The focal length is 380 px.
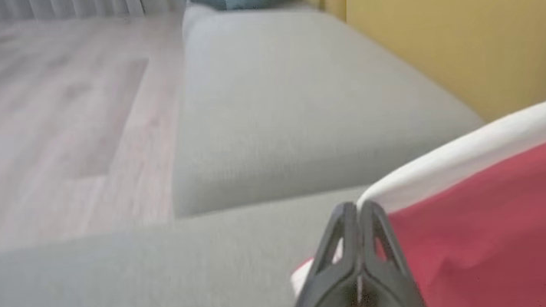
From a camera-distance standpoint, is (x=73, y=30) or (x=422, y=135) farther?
(x=73, y=30)

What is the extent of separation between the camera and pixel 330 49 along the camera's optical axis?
99.3cm

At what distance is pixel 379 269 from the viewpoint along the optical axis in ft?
0.244

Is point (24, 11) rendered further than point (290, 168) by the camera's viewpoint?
Yes

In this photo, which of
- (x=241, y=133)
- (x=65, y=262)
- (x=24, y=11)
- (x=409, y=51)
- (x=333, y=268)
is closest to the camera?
(x=333, y=268)

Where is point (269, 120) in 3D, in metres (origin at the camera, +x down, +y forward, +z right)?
(-0.055, 0.643, -0.003)

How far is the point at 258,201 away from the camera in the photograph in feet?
1.844

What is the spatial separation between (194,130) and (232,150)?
0.107m

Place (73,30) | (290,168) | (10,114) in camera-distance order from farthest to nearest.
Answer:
(73,30) > (10,114) > (290,168)

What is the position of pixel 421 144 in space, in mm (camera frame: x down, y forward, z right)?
(-16, 590, 244)

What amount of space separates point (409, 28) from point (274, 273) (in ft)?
2.877

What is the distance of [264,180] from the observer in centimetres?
56.5

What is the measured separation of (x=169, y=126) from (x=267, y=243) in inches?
48.31

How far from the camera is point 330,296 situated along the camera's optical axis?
7.0 cm

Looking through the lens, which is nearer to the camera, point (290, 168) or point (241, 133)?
point (290, 168)

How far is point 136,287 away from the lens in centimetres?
33.6

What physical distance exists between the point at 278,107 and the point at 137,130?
0.964 meters

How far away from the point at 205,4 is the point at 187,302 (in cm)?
156.3

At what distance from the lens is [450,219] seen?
0.112 m

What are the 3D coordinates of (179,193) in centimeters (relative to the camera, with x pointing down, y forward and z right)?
(6.2, 61.8, -14.1)

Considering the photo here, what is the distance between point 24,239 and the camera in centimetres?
100.5

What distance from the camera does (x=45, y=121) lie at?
63.64 inches

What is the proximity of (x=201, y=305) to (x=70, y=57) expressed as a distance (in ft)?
7.919
